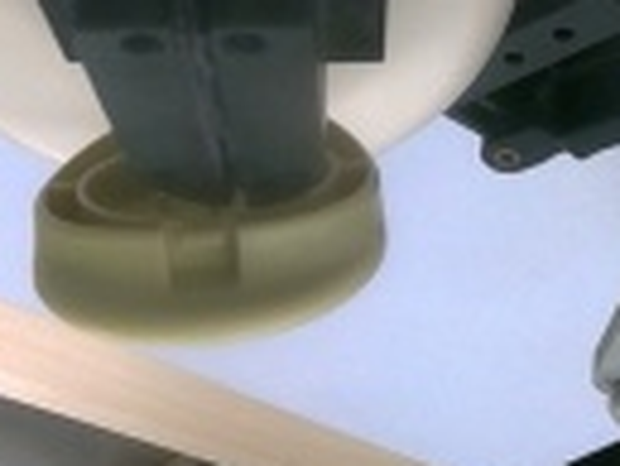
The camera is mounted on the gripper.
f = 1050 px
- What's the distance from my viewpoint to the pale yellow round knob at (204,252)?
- 9.9 cm
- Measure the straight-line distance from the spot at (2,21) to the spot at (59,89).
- 1.1 cm
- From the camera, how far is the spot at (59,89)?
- 12.4 cm
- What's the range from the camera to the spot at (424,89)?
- 13.2 cm
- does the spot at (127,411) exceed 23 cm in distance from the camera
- yes
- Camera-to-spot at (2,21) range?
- 11.6 cm
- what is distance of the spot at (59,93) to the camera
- 12.5 cm
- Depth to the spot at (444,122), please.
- 31.7 cm
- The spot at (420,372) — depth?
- 44.2 cm
